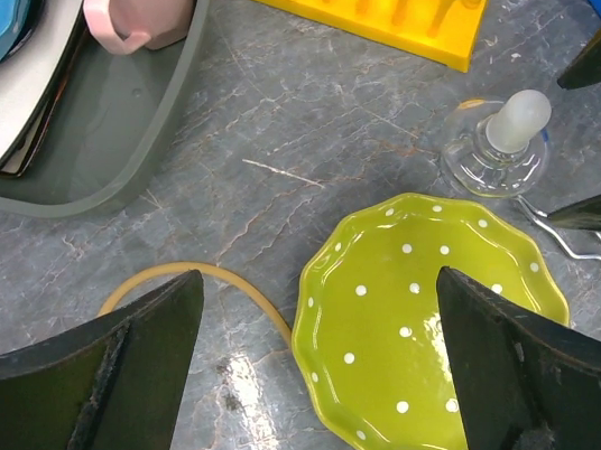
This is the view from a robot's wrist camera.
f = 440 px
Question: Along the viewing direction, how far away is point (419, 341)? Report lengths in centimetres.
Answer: 31

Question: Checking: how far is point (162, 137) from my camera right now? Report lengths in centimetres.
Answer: 31

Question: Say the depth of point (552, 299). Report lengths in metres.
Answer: 0.31

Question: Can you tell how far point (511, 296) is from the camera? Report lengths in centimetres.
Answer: 32

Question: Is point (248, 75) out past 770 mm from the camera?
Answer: No

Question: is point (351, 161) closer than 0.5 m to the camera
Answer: Yes

